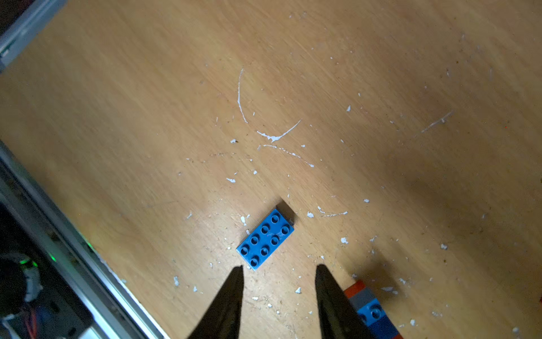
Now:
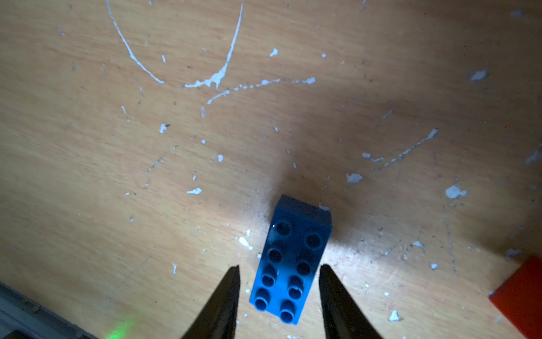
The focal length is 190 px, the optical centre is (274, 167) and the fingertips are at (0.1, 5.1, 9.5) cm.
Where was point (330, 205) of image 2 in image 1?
[294, 222]
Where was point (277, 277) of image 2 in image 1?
[259, 241]
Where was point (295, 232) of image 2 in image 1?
[278, 223]
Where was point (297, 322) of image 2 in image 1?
[256, 268]
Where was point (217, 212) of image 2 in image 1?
[237, 197]
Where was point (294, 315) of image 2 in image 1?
[257, 263]
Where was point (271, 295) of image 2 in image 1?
[250, 249]
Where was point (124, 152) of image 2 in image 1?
[201, 137]
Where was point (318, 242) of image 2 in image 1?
[286, 232]
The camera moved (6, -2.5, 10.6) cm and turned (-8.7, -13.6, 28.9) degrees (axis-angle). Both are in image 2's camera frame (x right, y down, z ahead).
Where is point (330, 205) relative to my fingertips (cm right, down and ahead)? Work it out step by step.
Same point in image 1: (294, 222)
Lens distortion: small, but non-square pixels can throw off triangulation
Depth ≈ 11.2 cm
Right of the camera = (x - centre x) · depth / focal length = (330 - 274) · 11.2 / 190 = 3.3 cm
Down from the camera = (y - centre y) · depth / focal length = (205 - 167) · 11.2 / 190 = 2.2 cm
From the fingertips = (right, down, depth) - fingertips = (3.3, 2.2, 11.2) - (0.1, 5.1, 9.5) = (3.2, -2.9, 1.7) cm
Between the fingers? no
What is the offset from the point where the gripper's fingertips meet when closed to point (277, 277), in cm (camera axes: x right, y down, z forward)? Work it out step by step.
Same point in image 1: (259, 241)
Lens distortion: small
With the camera's turn undone = (259, 241) rotated by (8.7, 13.6, -28.9) degrees = (333, 199)
Parallax in y = 199 - 277 = -78 px
Pixels from centre = 199 - 167 = 32 px
Depth = (focal length · move down - pixels from centre · move ahead) / parallax = (190 · (-2.5) - 32 · 10.6) / (-78) = (-475 - 339.2) / (-78) = -814.2 / (-78) = 10.4 cm
Right of the camera ≈ 0.1 cm
Down from the camera ≈ 5.6 cm
From the fingertips = (right, down, depth) - fingertips = (0.1, 5.6, 10.4) - (0.1, 5.1, 9.5) = (0.0, 0.5, 0.9) cm
Between the fingers? maybe
